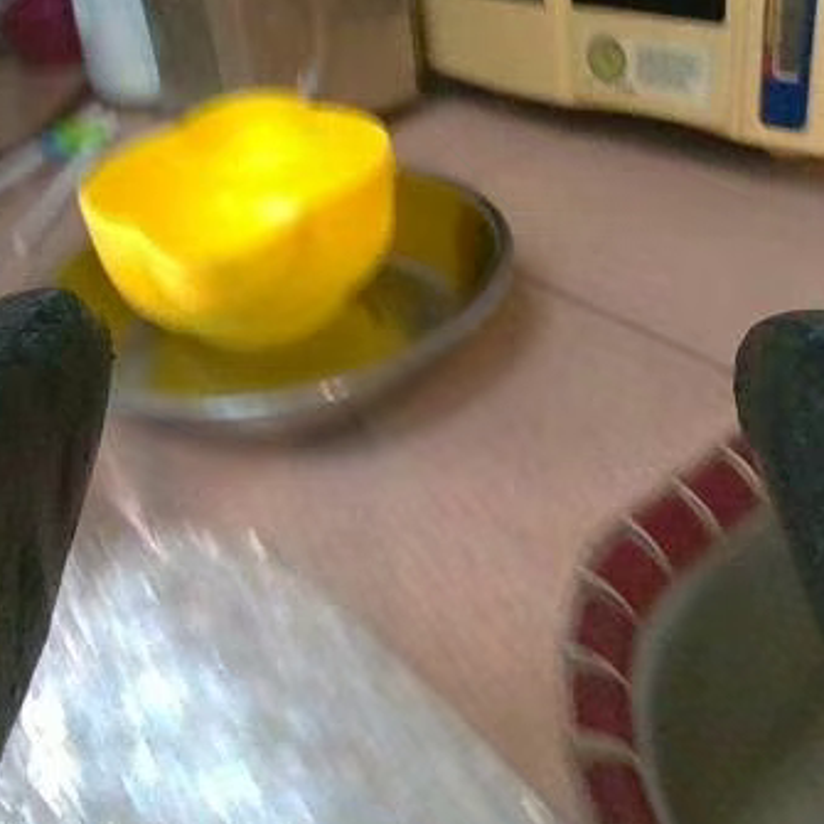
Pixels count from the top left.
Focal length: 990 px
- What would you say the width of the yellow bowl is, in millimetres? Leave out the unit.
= 99
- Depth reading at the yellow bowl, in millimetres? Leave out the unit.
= 285
